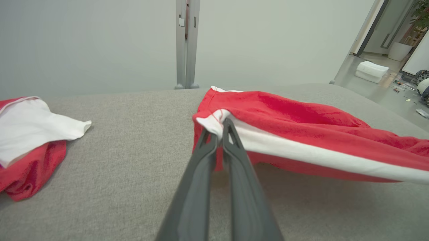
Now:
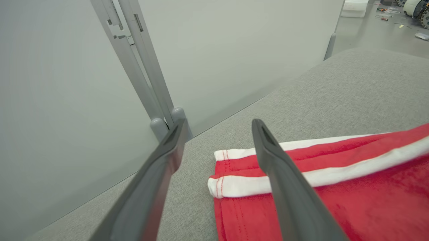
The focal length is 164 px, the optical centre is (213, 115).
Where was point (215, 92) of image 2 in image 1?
[224, 85]
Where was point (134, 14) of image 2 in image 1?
[194, 17]
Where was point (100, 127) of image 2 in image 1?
[147, 74]
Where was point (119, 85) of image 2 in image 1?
[169, 54]
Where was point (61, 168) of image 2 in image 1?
[113, 90]
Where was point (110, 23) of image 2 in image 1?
[180, 17]
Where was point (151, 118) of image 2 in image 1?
[177, 83]
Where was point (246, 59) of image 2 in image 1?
[254, 71]
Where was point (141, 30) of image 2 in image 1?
[194, 26]
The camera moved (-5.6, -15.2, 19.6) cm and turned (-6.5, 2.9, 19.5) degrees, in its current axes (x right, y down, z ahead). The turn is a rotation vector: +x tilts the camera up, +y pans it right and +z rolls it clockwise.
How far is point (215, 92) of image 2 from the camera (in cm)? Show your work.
In image 1: (224, 85)
Lens distortion: small
Corrected for the turn = (224, 85) rotated by (6.5, -2.9, -19.5) degrees = (202, 65)
Disparity in y = 65 - 92 = -27 px
Pixels from centre = 65 - 115 = -50 px
Depth = (focal length * move down - pixels from centre * move ahead) / disparity = (164 * (-15.2) - (-50) * 19.6) / (-27) = (-2492.8 - (-980)) / (-27) = -1512.8 / (-27) = 56.0 cm
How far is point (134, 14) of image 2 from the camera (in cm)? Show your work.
In image 1: (194, 17)
Lens distortion: small
Corrected for the turn = (194, 17) rotated by (6.5, -2.9, -19.5) degrees = (146, 4)
Disparity in x = 146 - 134 = 12 px
Pixels from centre = 146 - 213 = -67 px
Depth = (focal length * move right - pixels from centre * move ahead) / disparity = (164 * (-5.6) - (-67) * 19.6) / 12 = (-918.4 - (-1313.2)) / 12 = 394.8 / 12 = 32.9 cm
